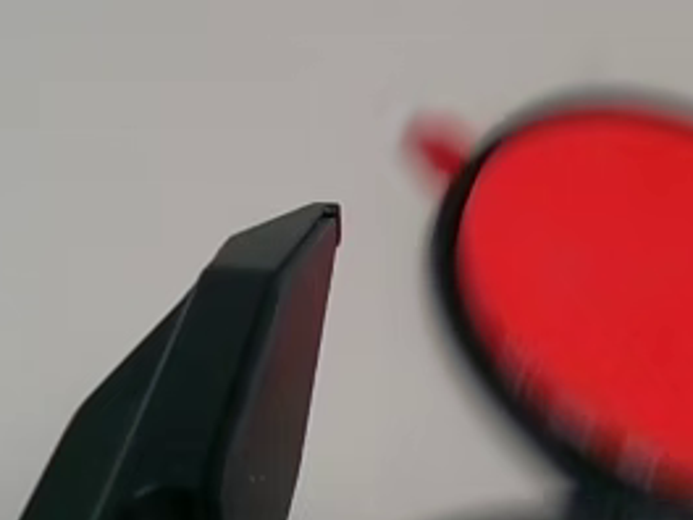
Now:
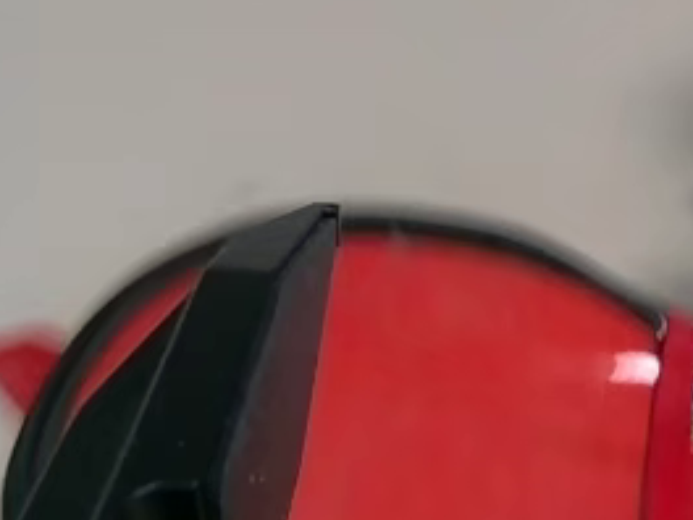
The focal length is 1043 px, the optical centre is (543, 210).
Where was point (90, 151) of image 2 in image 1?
[484, 12]
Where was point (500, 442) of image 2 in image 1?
out of view
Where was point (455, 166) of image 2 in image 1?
out of view
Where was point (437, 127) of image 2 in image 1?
out of view
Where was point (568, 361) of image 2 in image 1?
out of view
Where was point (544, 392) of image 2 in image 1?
out of view
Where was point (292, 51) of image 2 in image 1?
out of view
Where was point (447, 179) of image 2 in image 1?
out of view
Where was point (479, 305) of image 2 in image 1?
out of view
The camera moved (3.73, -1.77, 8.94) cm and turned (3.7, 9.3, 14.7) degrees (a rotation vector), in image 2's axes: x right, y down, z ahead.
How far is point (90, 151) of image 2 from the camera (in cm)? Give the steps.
Same point in image 1: (484, 12)
Lens distortion: small
Corrected for the turn = (484, 12) rotated by (-3.7, -9.3, -14.7) degrees = (273, 120)
Disparity in x = 273 - 90 = 183 px
Pixels from centre = 273 - 543 = -270 px
Depth = (focal length * move right - pixels from centre * move ahead) / disparity = (1043 * 3.73 - (-270) * 8.94) / 183 = (3890.39 - (-2413.8)) / 183 = 6304.19 / 183 = 34.4 cm
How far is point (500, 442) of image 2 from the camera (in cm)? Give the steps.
Same point in image 1: out of view, so can't triangulate
Depth by eye: about 26.9 cm
